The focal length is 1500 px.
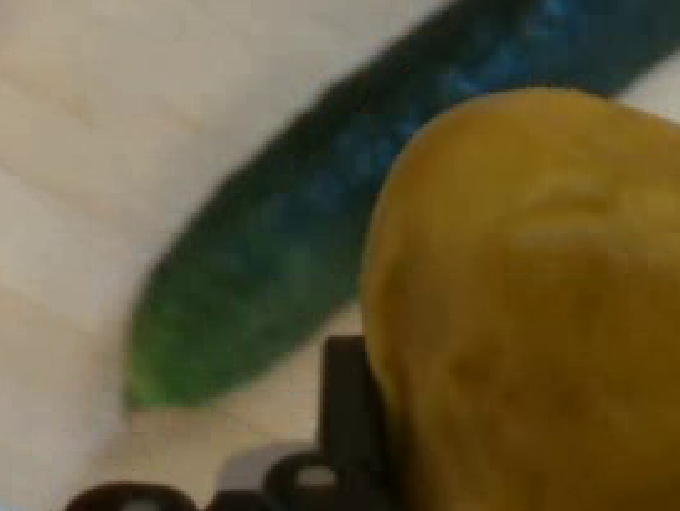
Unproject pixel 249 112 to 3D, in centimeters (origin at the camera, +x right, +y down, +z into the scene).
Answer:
(-2.1, -3.3, 34.9)

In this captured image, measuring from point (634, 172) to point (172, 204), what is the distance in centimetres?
20.3

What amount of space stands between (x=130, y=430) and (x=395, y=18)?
11.3 cm

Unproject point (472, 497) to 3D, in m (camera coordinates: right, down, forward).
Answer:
(0.014, 0.025, 0.158)

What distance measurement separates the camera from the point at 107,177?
1.154 feet

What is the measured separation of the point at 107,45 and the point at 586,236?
221 millimetres

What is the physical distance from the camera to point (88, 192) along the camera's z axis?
1.156ft

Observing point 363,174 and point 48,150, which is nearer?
point 363,174

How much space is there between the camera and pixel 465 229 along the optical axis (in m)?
0.158

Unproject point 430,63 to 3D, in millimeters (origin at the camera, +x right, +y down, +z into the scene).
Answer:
(19, -40, 309)

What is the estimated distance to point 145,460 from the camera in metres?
0.347

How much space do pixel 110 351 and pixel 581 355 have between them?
210 mm

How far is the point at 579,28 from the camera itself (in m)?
0.306

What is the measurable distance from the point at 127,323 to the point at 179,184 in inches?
1.36

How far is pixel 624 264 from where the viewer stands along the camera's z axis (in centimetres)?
15.4

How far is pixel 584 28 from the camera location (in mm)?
306

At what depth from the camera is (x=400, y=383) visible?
16.4 cm

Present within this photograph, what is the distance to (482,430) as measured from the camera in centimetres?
15.7

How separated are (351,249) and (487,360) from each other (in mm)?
156
